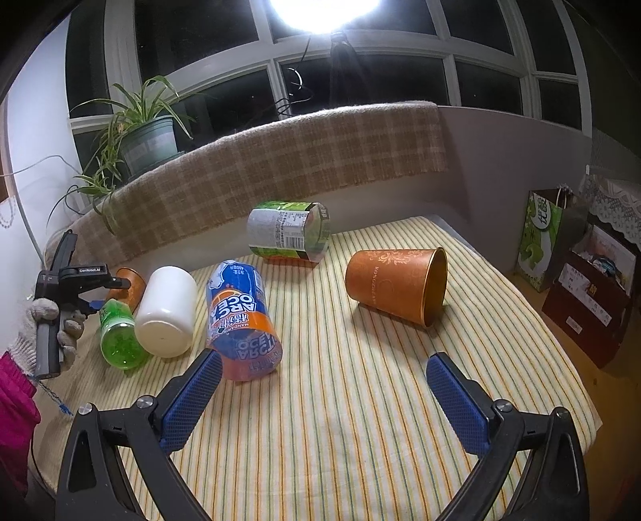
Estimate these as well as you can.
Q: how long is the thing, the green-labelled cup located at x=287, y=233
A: The actual length of the green-labelled cup located at x=287, y=233 is close to 120 mm.
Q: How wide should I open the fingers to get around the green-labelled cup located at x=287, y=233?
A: To grasp the green-labelled cup located at x=287, y=233, the gripper must open about 77 mm.
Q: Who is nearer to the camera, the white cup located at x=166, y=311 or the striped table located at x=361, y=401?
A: The white cup located at x=166, y=311 and the striped table differ in depth, and the closer of them is the striped table.
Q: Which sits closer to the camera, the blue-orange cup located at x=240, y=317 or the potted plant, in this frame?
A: Comparing the blue-orange cup located at x=240, y=317 with the potted plant, the nearer to the camera is the blue-orange cup.
